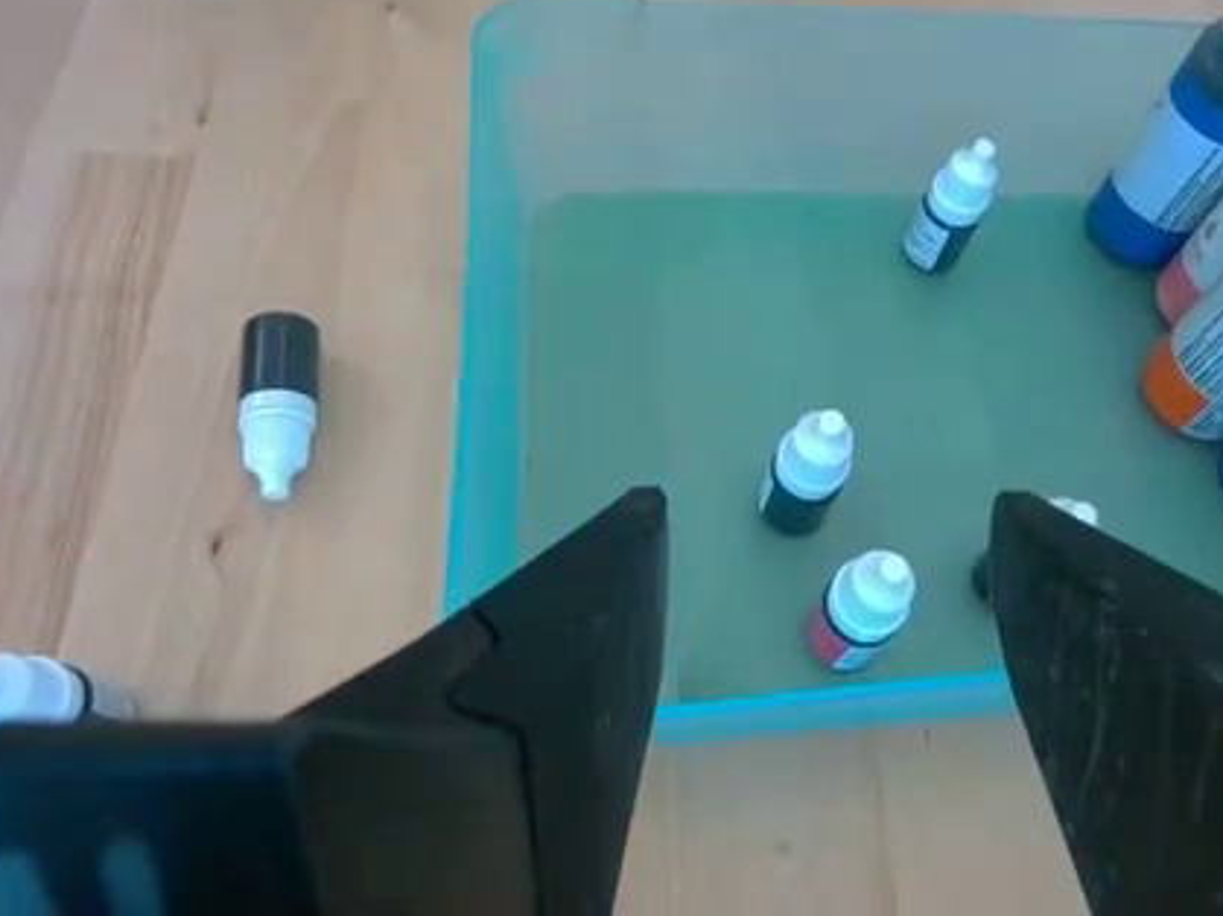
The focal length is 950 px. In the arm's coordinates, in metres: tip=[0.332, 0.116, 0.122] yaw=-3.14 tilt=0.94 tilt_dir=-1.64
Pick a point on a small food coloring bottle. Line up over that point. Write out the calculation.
Small food coloring bottle: pixel (856, 619)
Going straight down, the gripper lands at: (734, 778)
Gap right in the image ≈ 0.024 m
Gap up in the image ≈ 0.028 m
Image right, in the arm's axes = (cos(yaw), sin(yaw)) = (cos(-3.14), sin(-3.14)) = (-1.000, -0.002)
Image up, in the arm's axes = (-sin(yaw), cos(yaw)) = (0.002, -1.000)
Move = gap right × image right + gap up × image up = 0.024 × (-1.000, -0.002) + 0.028 × (0.002, -1.000) = (-0.024, -0.028) m
Target = tip + move = (0.332, 0.116) + (-0.024, -0.028) = (0.308, 0.088) m
Length of the move = √((-0.024)² + (-0.028)²) = 0.037 m
Lined up before the move (within 0.02 m)? 0.037 ≥ 0.02, so no
